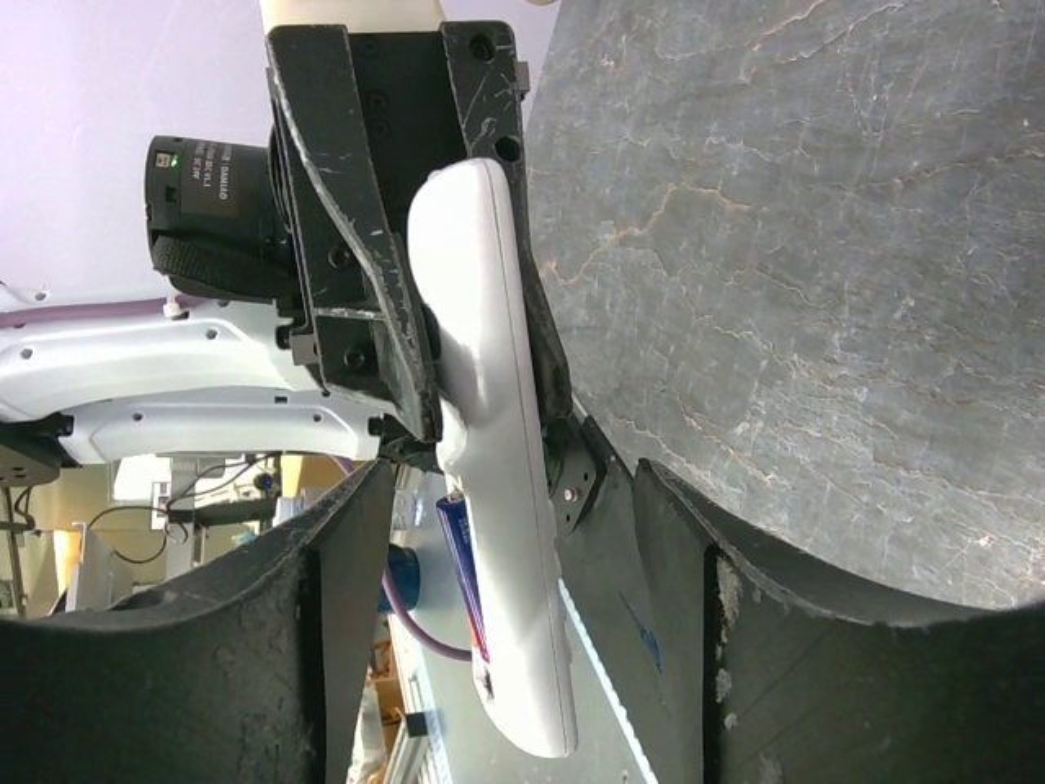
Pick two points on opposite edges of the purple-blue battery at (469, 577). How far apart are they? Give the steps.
Actual span ≈ 3.9 cm
Opposite edges: (449, 497), (488, 652)
Span in pixels = √((488 − 449)² + (652 − 497)²) = 160 px
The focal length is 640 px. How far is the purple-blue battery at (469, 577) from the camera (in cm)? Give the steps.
Depth = focal length × actual span ÷ span in pixels = 640 × 3.9 ÷ 160 = 15.6 cm
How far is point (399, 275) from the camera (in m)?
0.14
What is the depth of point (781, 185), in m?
0.33
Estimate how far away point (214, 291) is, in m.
0.28
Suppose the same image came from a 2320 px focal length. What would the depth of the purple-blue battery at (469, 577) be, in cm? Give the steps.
Depth = focal length × actual span ÷ span in pixels = 2320 × 3.9 ÷ 160 = 56.5 cm
